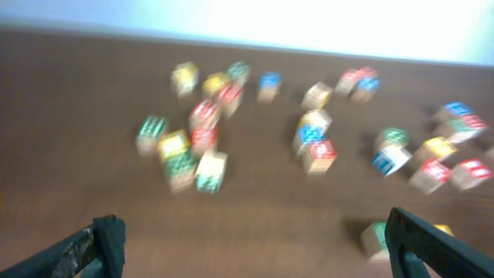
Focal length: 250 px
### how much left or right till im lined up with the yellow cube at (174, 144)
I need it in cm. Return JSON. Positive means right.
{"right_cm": -9.6}

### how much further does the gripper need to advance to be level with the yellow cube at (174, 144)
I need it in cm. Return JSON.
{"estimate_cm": 22.4}

